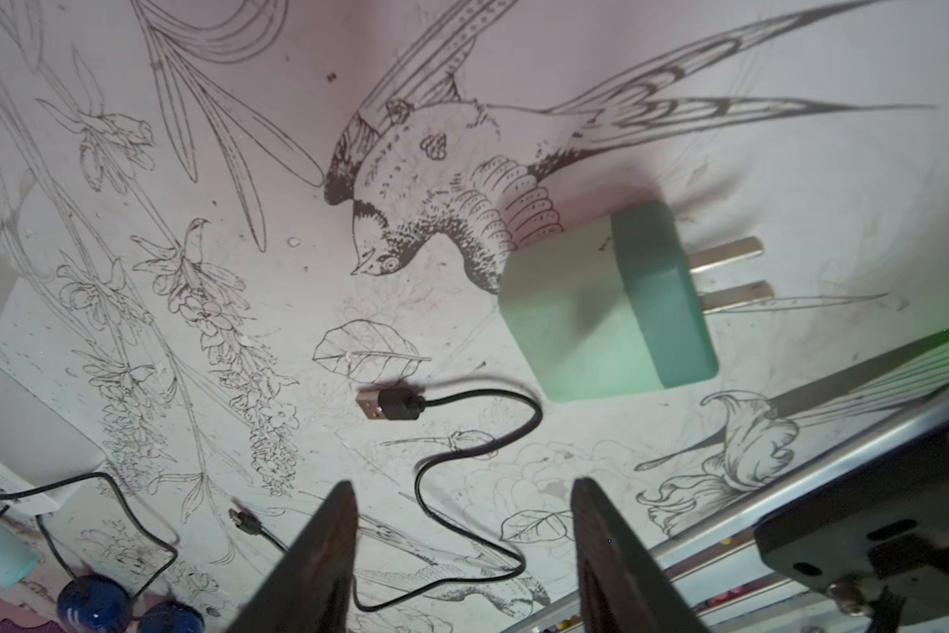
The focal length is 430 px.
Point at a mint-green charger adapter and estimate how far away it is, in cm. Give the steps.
Location: (603, 305)
Edge pixels: (602, 217), (670, 387)
Span in the image = sqrt((670 - 602)**2 + (387 - 217)**2) = 183 px
Actual span ~ 4.4 cm
Depth = focal length * actual span / span in the image = 430 * 4.4 / 183 = 10.3 cm
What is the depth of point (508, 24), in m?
0.100
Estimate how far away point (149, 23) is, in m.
0.117
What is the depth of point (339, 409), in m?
0.192
